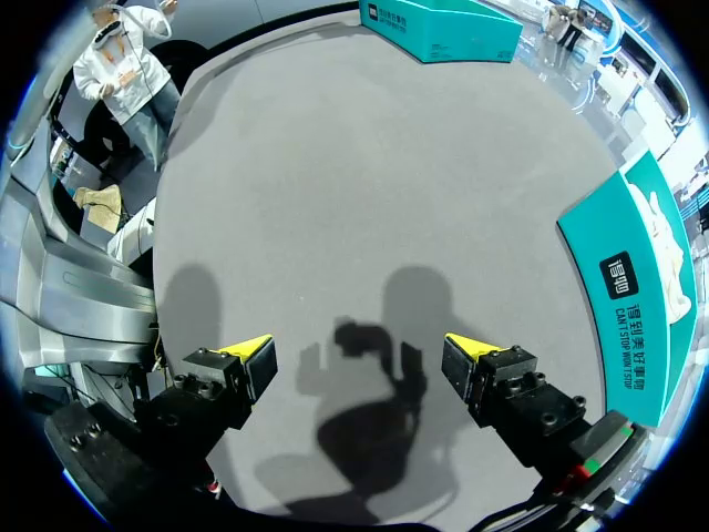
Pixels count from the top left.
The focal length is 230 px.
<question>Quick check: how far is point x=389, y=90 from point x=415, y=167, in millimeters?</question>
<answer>approx. 187 mm</answer>
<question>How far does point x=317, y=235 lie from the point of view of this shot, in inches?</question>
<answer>approx. 11 in</answer>
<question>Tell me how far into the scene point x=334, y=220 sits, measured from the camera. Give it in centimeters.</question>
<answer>approx. 27 cm</answer>
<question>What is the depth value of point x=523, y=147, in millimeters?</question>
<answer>approx. 285 mm</answer>
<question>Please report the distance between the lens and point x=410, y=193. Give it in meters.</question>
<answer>approx. 0.28 m</answer>
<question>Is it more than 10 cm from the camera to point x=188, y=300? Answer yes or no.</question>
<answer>yes</answer>
